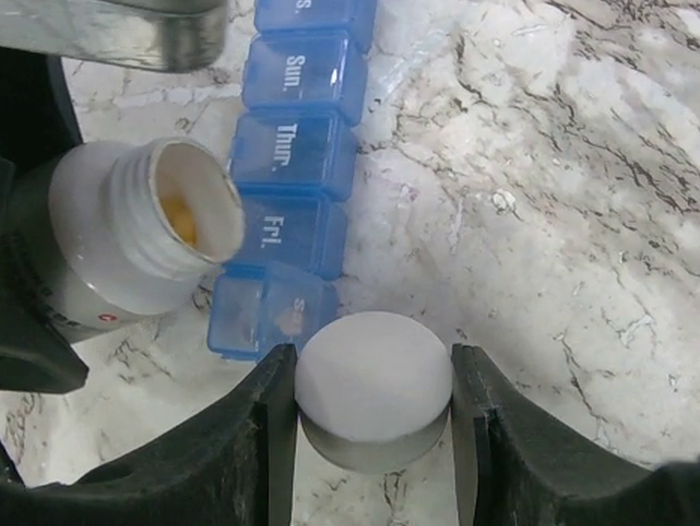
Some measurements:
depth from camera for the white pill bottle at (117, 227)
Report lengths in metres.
approx. 0.15 metres
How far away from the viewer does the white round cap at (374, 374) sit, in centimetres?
approx. 14 centimetres
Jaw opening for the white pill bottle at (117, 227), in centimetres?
approx. 6 centimetres
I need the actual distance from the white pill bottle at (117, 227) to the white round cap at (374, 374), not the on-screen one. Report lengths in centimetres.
approx. 7 centimetres
